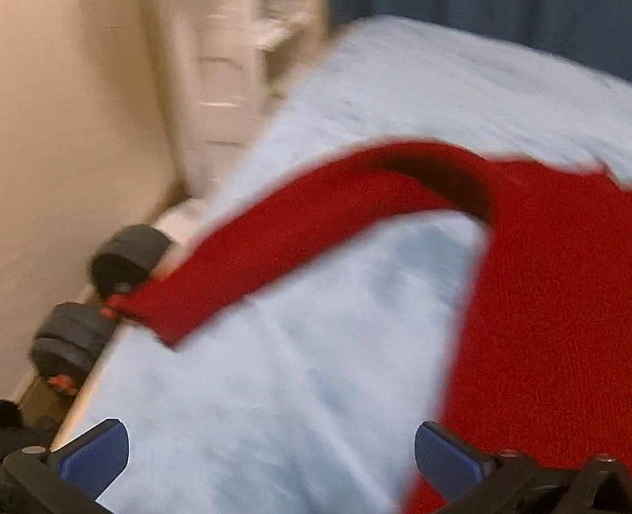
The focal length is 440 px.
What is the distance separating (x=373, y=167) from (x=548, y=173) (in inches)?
9.37

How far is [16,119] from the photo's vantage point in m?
0.593

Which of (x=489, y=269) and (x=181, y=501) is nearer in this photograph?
(x=181, y=501)

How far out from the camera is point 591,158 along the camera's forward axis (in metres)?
0.615

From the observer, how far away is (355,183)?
43.1cm

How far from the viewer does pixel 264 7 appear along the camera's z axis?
0.990 m

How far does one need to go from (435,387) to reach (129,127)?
0.901 m

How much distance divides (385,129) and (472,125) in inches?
6.16

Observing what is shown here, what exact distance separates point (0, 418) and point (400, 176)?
61.1 centimetres

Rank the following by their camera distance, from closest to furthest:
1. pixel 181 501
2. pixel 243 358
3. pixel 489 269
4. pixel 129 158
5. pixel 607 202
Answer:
pixel 181 501 < pixel 243 358 < pixel 489 269 < pixel 607 202 < pixel 129 158

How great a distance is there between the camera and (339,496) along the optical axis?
0.745ft

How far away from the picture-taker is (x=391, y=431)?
265mm

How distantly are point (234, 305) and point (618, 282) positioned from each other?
372 mm

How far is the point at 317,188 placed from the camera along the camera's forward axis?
420 mm

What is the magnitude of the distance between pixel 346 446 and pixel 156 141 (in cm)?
98.2

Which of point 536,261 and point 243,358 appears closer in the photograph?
point 243,358

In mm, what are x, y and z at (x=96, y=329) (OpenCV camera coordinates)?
(-364, 114, 661)

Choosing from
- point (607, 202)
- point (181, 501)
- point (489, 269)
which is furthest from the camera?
point (607, 202)

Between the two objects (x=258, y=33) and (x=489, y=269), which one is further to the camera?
(x=258, y=33)

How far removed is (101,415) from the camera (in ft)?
0.879

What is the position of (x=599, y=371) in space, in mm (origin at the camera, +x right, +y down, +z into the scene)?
(232, 82, 294)

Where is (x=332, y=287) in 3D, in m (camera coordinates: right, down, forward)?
(0.014, 0.025, 0.363)

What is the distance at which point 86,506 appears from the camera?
0.063m
